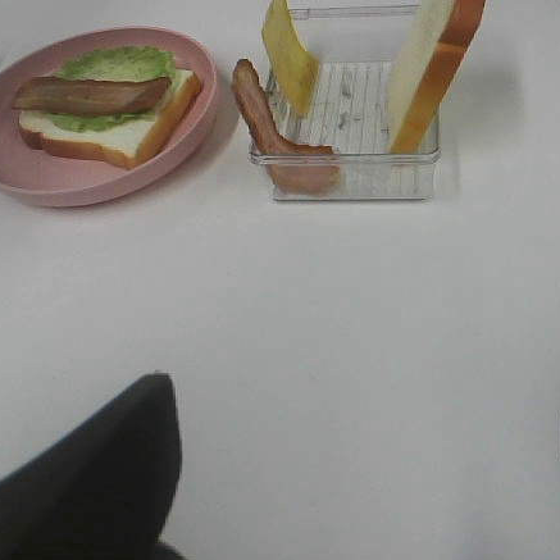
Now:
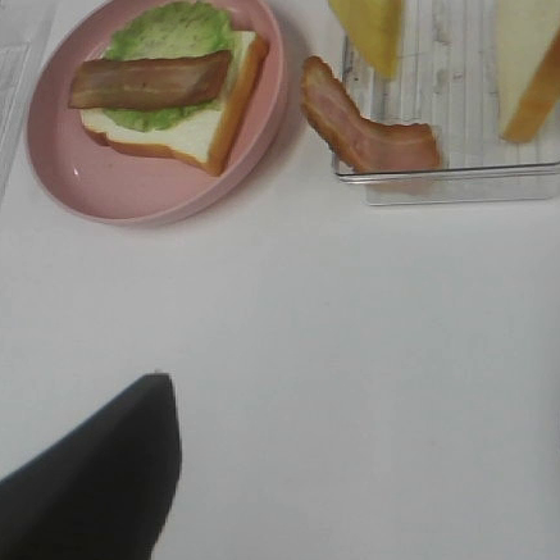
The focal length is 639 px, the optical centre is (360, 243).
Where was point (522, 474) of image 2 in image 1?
[391, 400]
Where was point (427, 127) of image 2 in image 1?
[330, 148]
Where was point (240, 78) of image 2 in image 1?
[174, 101]
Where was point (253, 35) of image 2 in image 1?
[191, 73]
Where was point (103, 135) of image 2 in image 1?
[38, 134]
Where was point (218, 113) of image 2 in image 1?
[150, 123]
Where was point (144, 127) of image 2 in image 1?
[80, 128]
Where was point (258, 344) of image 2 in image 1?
[160, 302]
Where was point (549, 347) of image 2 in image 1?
[419, 305]
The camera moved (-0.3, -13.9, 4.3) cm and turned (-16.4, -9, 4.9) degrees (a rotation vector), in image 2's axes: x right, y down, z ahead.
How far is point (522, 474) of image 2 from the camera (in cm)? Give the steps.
In image 1: (391, 400)
Lens distortion: small
With the camera's turn undone = (391, 400) rotated by (16.4, 9, -4.9) degrees = (497, 208)
Disparity in y = 208 − 474 = -266 px
Pixels from centre = 208 − 243 = -35 px
Depth = (focal length × move down − pixels from centre × move ahead) / disparity = (639 × (-13.9) − (-35) × 4.3) / (-266) = (-8882.1 − (-150.5)) / (-266) = -8731.6 / (-266) = 32.8 cm
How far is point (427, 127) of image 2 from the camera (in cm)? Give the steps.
In image 1: (330, 148)
Lens distortion: small
With the camera's turn undone = (330, 148) rotated by (16.4, 9, -4.9) degrees = (416, -55)
Disparity in y = -55 − 127 = -182 px
Pixels from centre = -55 − 243 = -298 px
Depth = (focal length × move down − pixels from centre × move ahead) / disparity = (639 × (-13.9) − (-298) × 4.3) / (-182) = (-8882.1 − (-1281.4)) / (-182) = -7600.7 / (-182) = 41.8 cm
